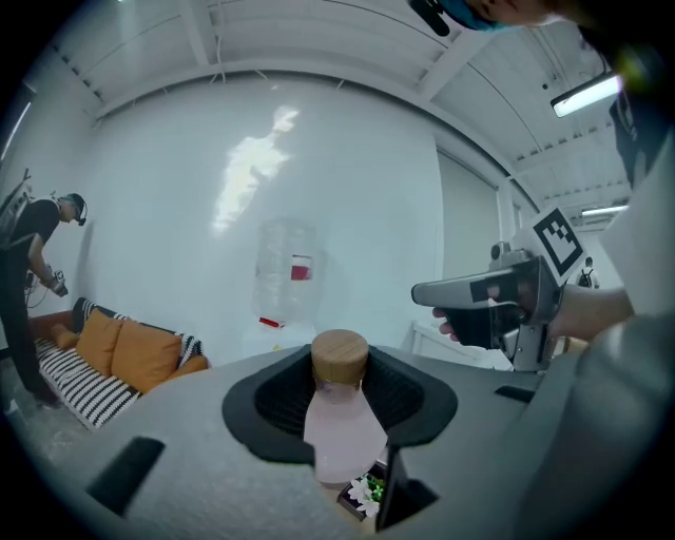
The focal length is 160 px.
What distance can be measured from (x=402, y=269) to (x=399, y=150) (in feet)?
3.074

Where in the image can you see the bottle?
[341,427]

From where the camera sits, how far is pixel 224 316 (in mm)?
782

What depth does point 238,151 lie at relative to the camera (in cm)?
78.5

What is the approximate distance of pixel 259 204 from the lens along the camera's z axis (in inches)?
32.66

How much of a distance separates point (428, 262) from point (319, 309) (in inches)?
33.42

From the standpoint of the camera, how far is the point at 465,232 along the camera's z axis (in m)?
1.349

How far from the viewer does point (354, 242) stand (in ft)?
3.120

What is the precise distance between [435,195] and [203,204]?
1649 mm

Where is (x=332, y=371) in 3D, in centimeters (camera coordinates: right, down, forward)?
(-0.3, 5.5, 7.5)

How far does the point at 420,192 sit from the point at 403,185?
159 millimetres

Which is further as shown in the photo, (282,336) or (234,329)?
(234,329)

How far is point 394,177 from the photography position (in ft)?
3.342

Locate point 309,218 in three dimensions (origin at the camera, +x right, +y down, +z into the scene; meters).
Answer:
(-0.163, -0.285, 0.893)

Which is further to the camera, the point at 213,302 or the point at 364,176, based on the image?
the point at 364,176

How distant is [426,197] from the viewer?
3.552 feet

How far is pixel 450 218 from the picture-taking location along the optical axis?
1.285m

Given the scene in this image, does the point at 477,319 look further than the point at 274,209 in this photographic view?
No
